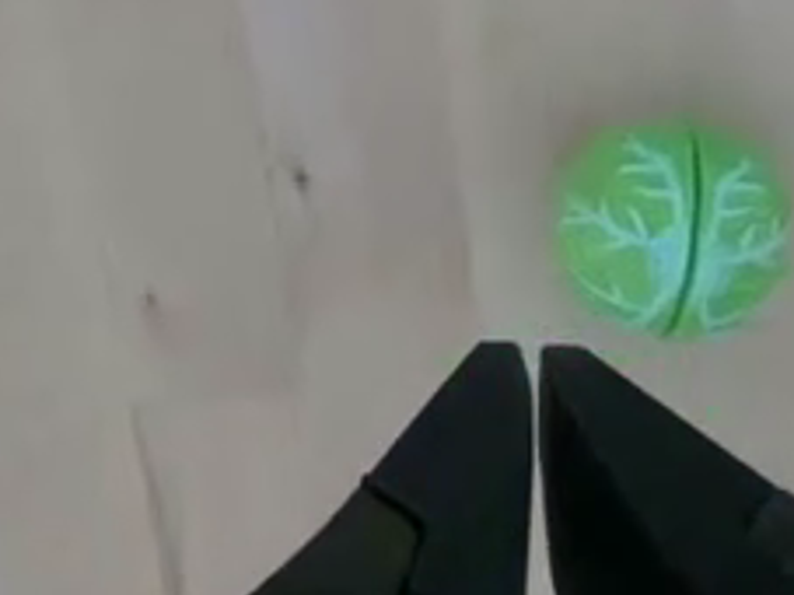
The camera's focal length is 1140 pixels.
### What's the minimum gripper opening that fits around the green ball?
My estimate is 5 cm.

### What distance separates the green ball from the camera?
About 23 cm.

